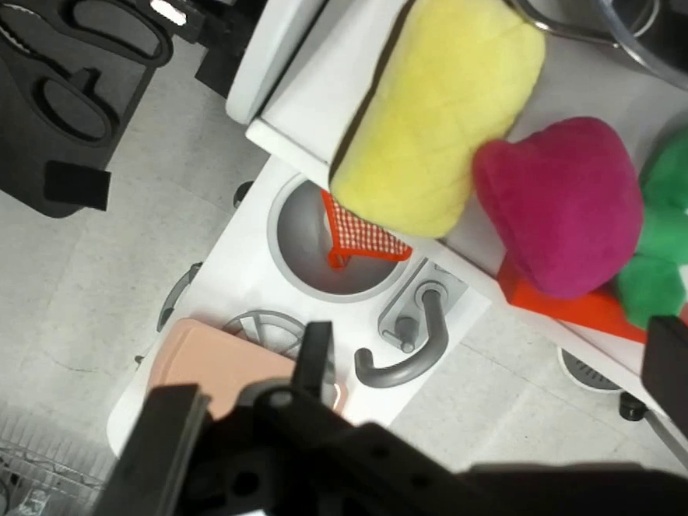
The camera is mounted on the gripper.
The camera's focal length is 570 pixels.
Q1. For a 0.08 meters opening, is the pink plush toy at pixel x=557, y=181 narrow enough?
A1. Yes

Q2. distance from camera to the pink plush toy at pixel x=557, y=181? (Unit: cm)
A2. 17.8 centimeters

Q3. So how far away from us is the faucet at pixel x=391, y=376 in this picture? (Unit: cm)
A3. 53.0 centimeters

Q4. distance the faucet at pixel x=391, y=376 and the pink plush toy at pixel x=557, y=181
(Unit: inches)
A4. 14.7 inches

